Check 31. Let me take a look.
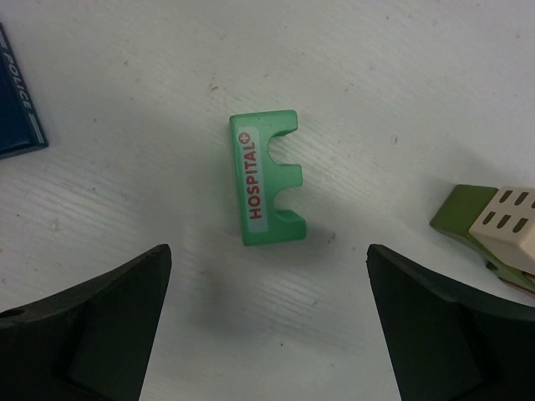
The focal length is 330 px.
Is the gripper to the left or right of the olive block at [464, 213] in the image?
Left
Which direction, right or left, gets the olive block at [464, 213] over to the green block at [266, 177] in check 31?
Left
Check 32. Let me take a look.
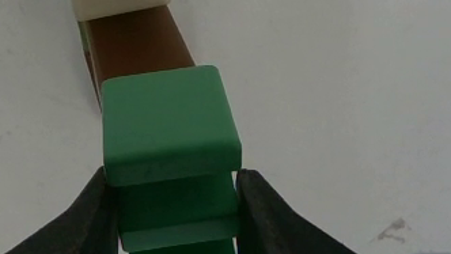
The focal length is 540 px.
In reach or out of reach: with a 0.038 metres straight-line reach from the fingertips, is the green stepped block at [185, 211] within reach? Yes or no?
Yes
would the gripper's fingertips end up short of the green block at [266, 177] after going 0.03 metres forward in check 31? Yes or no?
No
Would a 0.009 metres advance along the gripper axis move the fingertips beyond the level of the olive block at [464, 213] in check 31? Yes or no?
No
